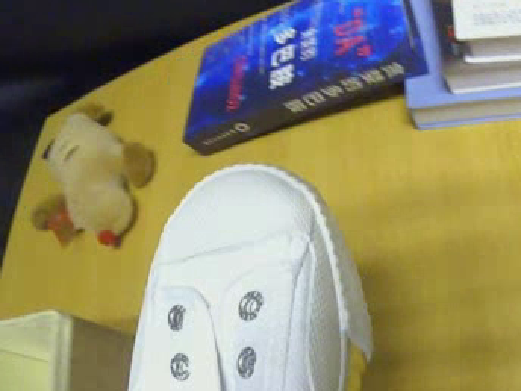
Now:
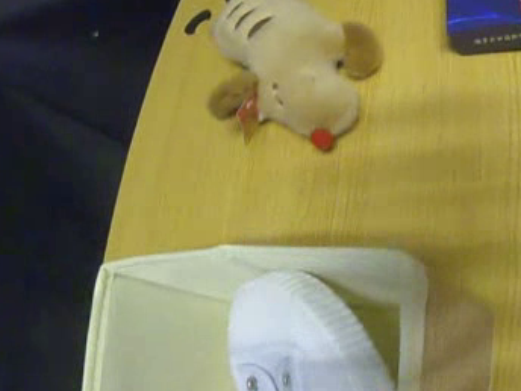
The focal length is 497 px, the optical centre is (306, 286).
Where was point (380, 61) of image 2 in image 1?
[154, 170]
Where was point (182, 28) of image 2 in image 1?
[40, 156]
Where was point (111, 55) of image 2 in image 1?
[0, 176]
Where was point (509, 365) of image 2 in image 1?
hidden
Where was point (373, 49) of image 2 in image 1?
[148, 161]
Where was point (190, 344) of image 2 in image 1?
[13, 390]
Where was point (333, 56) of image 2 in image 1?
[117, 172]
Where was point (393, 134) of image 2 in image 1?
[154, 226]
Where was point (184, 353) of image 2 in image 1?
out of view
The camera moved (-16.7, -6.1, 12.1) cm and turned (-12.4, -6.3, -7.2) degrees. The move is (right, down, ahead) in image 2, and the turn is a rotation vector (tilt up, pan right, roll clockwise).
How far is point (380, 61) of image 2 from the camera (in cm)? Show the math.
Same point in image 1: (154, 170)
Lens distortion: too large to triangulate
Estimated depth ≈ 41.5 cm
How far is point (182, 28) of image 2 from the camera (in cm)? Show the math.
Same point in image 1: (40, 156)
Lens distortion: too large to triangulate
Estimated depth ≈ 62.3 cm
